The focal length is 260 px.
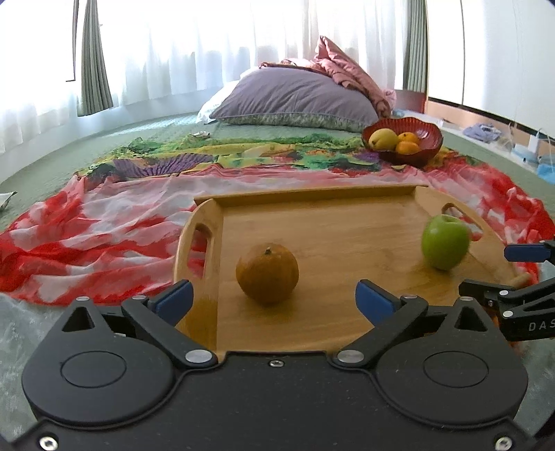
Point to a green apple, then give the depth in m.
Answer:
(445, 241), 0.212 m

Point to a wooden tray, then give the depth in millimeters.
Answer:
(330,226), 311 millimeters

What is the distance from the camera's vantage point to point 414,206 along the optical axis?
1.155 ft

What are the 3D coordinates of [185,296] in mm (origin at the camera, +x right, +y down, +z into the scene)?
(-47, 40, 123)

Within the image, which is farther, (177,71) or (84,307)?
(177,71)

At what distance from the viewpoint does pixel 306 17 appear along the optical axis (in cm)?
123.2

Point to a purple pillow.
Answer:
[298, 93]

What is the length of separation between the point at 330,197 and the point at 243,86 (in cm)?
81.1

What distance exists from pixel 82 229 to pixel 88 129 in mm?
1542

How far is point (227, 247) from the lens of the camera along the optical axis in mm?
279

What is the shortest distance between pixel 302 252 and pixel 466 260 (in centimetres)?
19.6

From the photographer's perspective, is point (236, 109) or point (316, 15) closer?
point (236, 109)

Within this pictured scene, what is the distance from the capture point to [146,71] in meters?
1.289

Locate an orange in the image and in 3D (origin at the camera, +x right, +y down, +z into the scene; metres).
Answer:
[267, 273], at (-0.007, 0.042, 0.192)

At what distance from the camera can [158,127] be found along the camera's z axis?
1.132 metres

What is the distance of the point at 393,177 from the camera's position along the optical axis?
0.453 m

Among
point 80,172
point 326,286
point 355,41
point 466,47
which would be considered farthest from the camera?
point 355,41

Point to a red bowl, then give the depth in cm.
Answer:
(430, 133), 55.8 cm

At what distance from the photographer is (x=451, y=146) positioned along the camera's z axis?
0.696m

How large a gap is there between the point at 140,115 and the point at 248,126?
99.0 centimetres

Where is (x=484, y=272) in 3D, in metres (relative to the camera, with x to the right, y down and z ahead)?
(0.238, 0.061, 0.220)

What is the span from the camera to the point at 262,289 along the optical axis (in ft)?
0.635
